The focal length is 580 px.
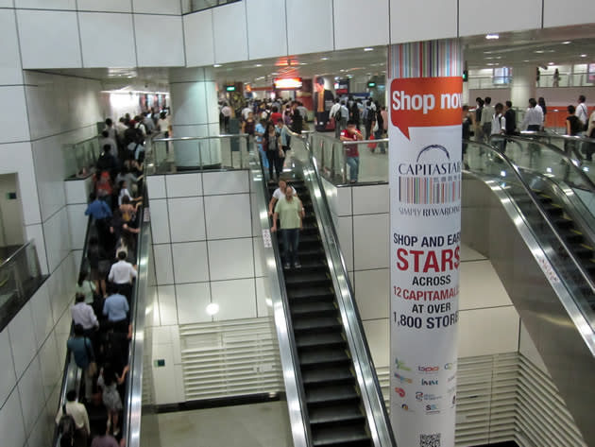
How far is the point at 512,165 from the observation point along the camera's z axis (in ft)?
32.5

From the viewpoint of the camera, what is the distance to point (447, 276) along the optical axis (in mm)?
7633

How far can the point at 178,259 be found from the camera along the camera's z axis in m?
13.4

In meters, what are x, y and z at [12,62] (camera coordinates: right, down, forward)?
(-5.40, -3.04, 11.02)

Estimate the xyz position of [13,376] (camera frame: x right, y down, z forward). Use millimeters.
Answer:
(-4368, 2355, 8945)

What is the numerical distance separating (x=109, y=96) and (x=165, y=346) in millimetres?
13421

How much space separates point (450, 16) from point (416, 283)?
11.0 ft

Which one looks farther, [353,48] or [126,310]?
[126,310]

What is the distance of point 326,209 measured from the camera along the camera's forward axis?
11.4m

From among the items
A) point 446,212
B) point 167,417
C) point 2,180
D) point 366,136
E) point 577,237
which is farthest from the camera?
point 366,136

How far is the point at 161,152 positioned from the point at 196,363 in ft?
16.9

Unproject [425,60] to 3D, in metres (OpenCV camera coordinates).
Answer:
(1.57, -2.01, 7.14)

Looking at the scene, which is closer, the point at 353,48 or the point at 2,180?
the point at 353,48

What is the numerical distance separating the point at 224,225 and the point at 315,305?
3825 millimetres

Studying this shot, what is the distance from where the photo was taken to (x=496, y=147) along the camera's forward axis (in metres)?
11.1

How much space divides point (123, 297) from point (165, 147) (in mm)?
4082

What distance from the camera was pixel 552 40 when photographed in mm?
8438

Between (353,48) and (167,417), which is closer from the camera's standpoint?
(353,48)

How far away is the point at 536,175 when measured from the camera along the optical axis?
1059 centimetres

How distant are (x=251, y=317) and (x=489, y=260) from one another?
5.82 metres

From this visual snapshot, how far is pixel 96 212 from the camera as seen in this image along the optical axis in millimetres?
12016

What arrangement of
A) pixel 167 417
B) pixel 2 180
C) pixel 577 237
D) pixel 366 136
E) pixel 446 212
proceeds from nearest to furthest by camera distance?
pixel 446 212 < pixel 577 237 < pixel 2 180 < pixel 167 417 < pixel 366 136

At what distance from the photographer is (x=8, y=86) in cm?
1091
